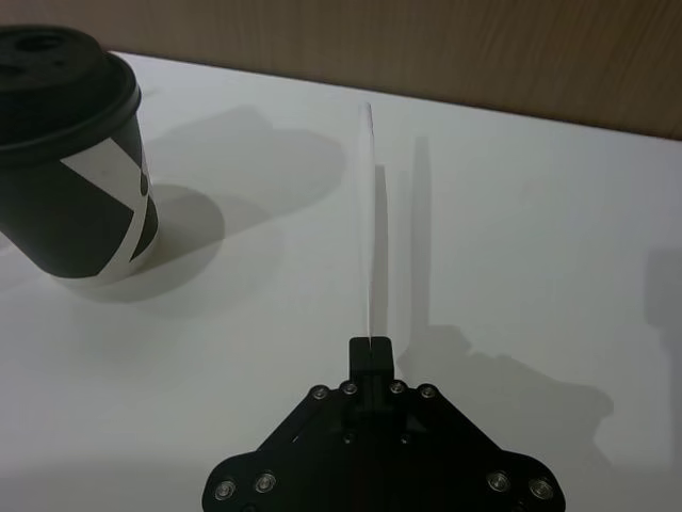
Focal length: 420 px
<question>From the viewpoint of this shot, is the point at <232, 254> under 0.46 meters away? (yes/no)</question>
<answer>Yes.</answer>
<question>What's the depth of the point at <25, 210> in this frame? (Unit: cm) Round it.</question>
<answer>17 centimeters.</answer>
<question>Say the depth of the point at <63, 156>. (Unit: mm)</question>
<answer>156 millimeters.</answer>
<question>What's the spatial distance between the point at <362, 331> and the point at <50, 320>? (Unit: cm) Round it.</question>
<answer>15 centimeters.</answer>
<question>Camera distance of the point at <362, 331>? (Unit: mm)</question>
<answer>198 millimeters.</answer>
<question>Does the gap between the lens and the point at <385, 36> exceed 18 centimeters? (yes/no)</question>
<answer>Yes.</answer>
